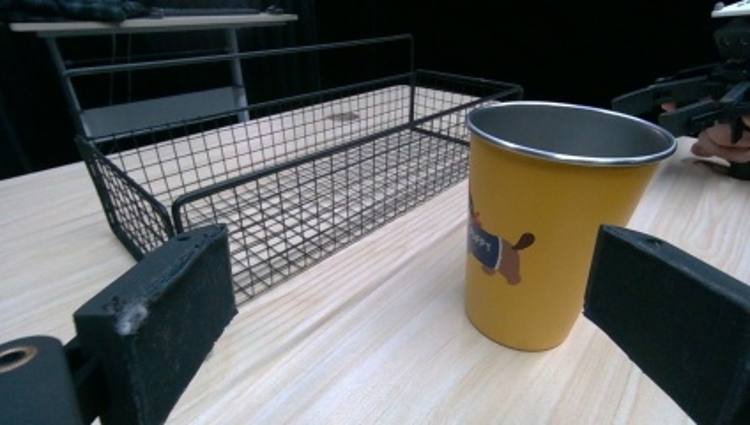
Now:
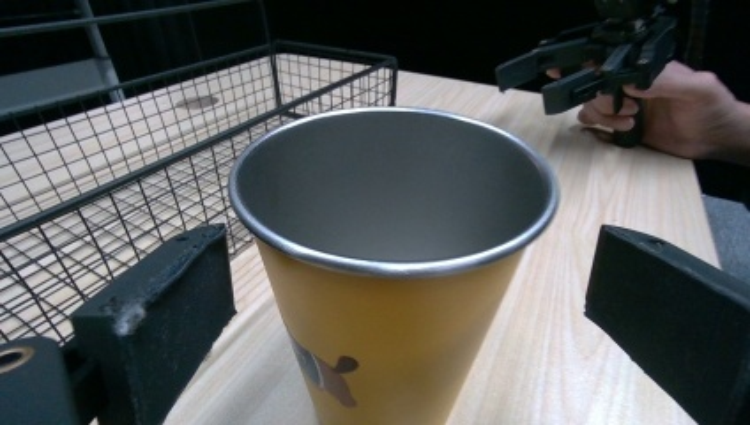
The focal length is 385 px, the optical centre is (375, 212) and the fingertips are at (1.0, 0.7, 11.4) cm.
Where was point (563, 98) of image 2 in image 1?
[680, 124]
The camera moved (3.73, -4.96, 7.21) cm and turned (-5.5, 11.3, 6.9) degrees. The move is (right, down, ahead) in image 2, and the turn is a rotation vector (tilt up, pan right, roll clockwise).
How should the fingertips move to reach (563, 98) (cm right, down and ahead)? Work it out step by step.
In image 1: (680, 124)
Lens distortion: small
With the camera's turn undone = (680, 124) rotated by (5.5, -11.3, -6.9) degrees = (566, 68)
Disparity in y = 68 - 98 = -30 px
Pixels from centre = 68 - 212 = -144 px
Depth = (focal length * move down - pixels from centre * move ahead) / disparity = (385 * (-4.96) - (-144) * 7.21) / (-30) = (-1909.6 - (-1038.24)) / (-30) = -871.36 / (-30) = 29.0 cm
Right of the camera: about 14.3 cm
Down from the camera: about -8.7 cm
Offset = (right, down, depth) - fingertips = (14.3, -8.7, 29.0) - (1.0, 0.7, 11.4) = (13.3, -9.4, 17.6) cm
Between the fingers? no
